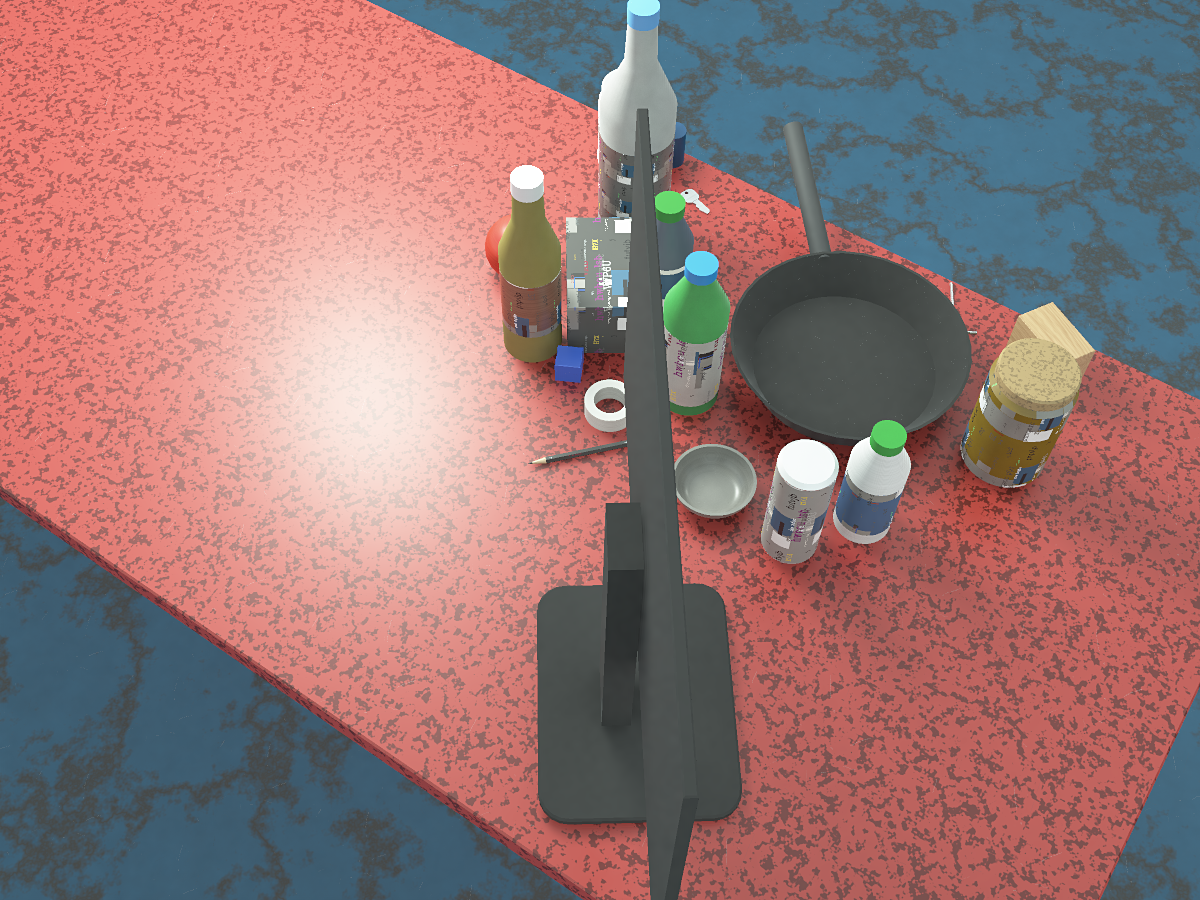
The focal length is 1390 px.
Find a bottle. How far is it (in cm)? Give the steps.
Pixel: (530, 272)
Endpoints: (499, 264), (560, 262)
Size in pixels = sqrt((560 - 499)^2 + (264 - 262)^2) = 61 px
Physical size ≈ 5.8 cm
Depth = focal length * physical size / size in pixels = 1390 * 5.8 / 61 = 132.2 cm
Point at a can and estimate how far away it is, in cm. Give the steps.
Pixel: (799, 500)
Endpoints: (770, 493), (827, 509)
Size in pixels = sqrt((827 - 770)^2 + (509 - 493)^2) = 59 px
Physical size ≈ 5.1 cm
Depth = focal length * physical size / size in pixels = 1390 * 5.1 / 59 = 120.2 cm
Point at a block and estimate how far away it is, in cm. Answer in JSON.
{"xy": [569, 364], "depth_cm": 138.6}
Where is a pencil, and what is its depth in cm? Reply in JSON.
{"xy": [581, 452], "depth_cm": 134.9}
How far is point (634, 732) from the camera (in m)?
1.184
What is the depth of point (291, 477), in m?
1.336
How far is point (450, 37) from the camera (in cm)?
291.7
